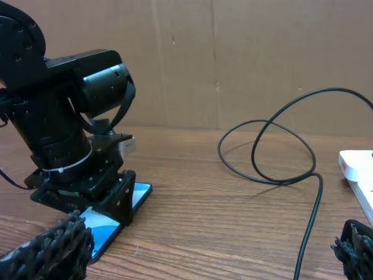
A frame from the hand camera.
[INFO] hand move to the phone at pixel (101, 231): 16 cm left, then 18 cm down, then 18 cm forward.
